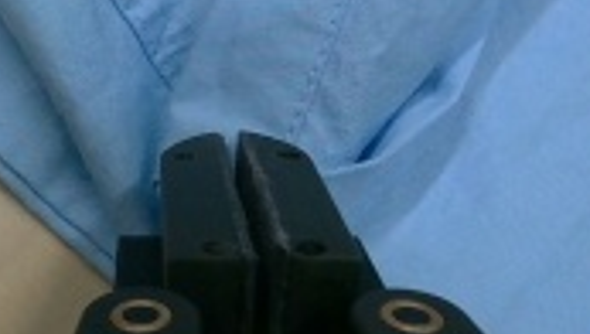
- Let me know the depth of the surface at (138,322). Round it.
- 3 inches.
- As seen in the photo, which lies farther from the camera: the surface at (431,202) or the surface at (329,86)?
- the surface at (431,202)
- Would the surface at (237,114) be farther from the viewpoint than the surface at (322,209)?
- yes
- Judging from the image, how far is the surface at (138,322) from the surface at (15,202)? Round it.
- ~2 inches
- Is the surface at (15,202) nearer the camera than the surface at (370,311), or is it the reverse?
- the surface at (370,311)
